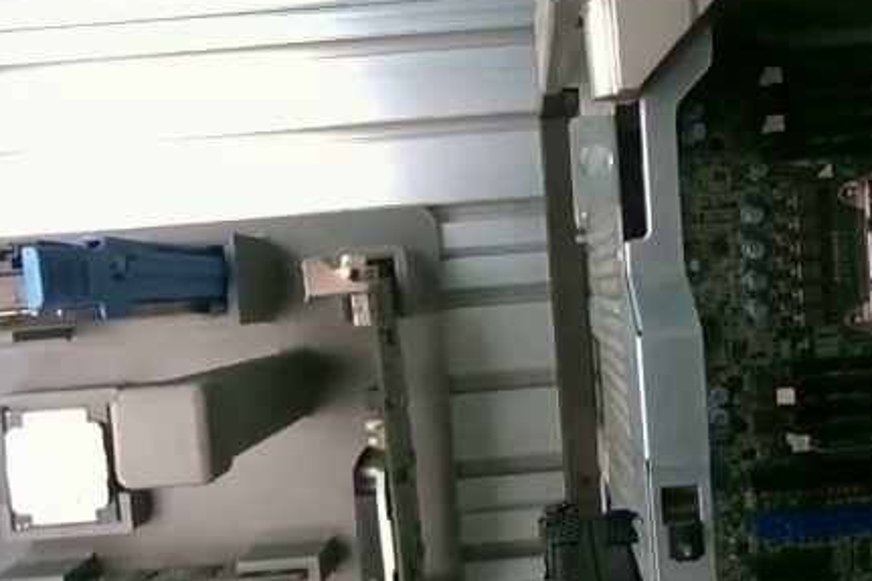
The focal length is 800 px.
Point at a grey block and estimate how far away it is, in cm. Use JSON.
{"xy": [179, 430], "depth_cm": 22.3}
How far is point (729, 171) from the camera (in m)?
0.352
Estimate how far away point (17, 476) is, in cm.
34.6
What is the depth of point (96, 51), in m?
0.365
